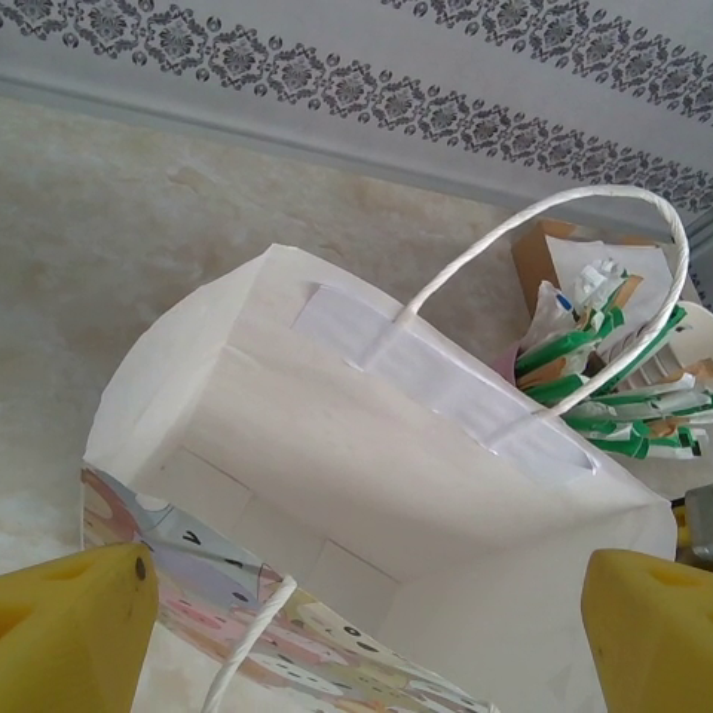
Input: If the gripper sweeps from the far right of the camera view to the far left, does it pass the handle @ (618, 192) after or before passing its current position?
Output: Before.
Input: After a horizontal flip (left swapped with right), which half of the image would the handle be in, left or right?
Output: Left.
